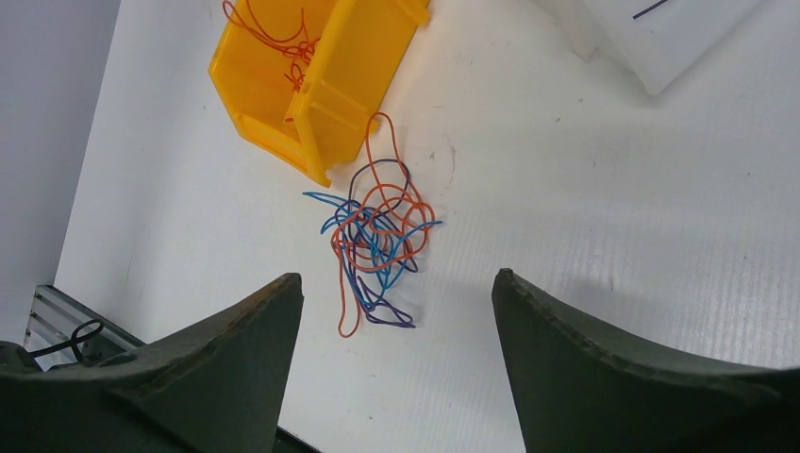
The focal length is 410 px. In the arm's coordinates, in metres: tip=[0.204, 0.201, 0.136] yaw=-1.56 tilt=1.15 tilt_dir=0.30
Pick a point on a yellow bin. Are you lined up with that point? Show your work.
Yellow bin: at (365, 28)
Where the gripper would land, going straight down: (504, 290)
Gap right in the image ≈ -0.066 m
Gap up in the image ≈ 0.172 m
Image right, in the arm's axes = (cos(yaw), sin(yaw)) = (cos(-1.56), sin(-1.56)) = (0.011, -1.000)
Image up, in the arm's axes = (-sin(yaw), cos(yaw)) = (1.000, 0.011)
Move = gap right × image right + gap up × image up = -0.066 × (0.011, -1.000) + 0.172 × (1.000, 0.011) = (0.171, 0.068) m
Goal = tip + move = (0.204, 0.201) + (0.171, 0.068) = (0.375, 0.269) m
Length of the move = √(0.171² + 0.068²) = 0.184 m
Lined up (within 0.02 m)? 0.184 ≥ 0.02, so no
